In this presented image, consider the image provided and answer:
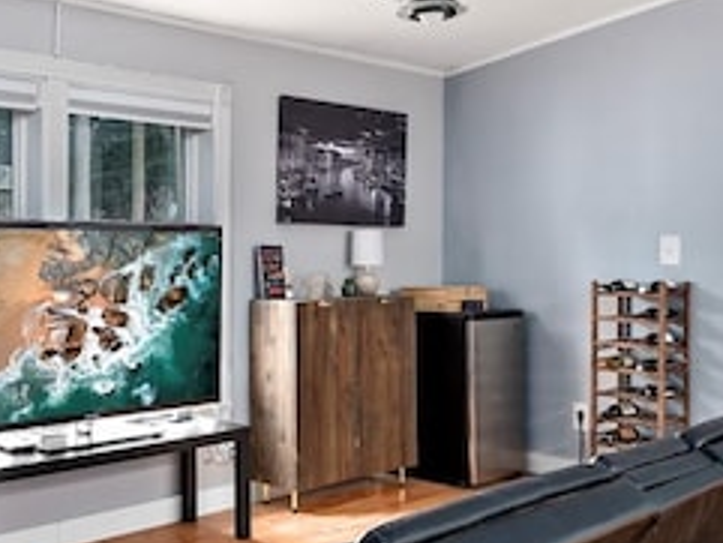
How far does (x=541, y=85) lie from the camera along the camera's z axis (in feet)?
18.1

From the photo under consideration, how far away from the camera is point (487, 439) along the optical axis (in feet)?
17.2

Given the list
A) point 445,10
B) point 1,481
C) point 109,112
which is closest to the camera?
point 445,10

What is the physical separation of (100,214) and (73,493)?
47.8 inches

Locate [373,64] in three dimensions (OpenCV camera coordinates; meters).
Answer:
(0.05, -1.18, 5.38)

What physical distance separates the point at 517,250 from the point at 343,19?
5.95 feet

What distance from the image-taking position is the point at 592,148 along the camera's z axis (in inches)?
211

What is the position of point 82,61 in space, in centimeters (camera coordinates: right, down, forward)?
(-120, -90, 392)

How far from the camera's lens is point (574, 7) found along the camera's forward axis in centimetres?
498

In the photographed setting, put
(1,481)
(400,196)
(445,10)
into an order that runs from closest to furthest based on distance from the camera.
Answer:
1. (445,10)
2. (1,481)
3. (400,196)

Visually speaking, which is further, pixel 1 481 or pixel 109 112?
pixel 109 112

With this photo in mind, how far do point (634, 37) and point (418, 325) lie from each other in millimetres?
1938

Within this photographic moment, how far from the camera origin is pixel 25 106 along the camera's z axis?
377 centimetres

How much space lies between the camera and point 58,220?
3680 mm

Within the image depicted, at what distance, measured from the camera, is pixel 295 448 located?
4.49 metres

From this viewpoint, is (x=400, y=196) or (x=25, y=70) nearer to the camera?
(x=25, y=70)

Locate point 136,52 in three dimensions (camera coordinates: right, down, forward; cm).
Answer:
(-102, -99, 414)

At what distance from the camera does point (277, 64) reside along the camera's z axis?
4.81 meters

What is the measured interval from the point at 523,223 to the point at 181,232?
90.7 inches

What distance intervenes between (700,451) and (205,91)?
2.90 m

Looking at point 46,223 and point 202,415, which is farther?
point 202,415

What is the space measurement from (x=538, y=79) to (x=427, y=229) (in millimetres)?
1079

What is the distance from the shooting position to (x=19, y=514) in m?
3.75
